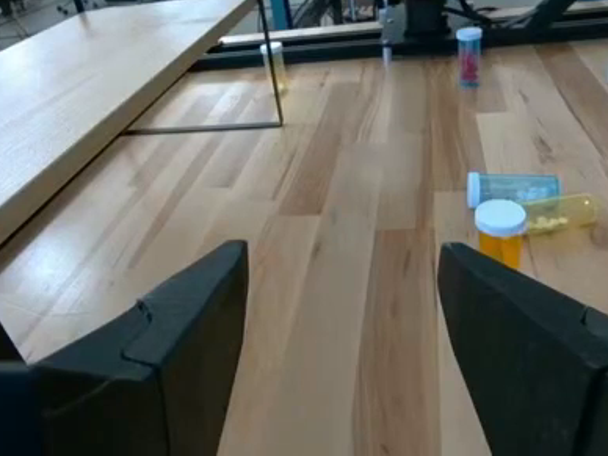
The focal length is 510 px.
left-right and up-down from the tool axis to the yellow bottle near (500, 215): Right: 93 mm and down: 56 mm
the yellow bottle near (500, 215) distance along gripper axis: 153 mm
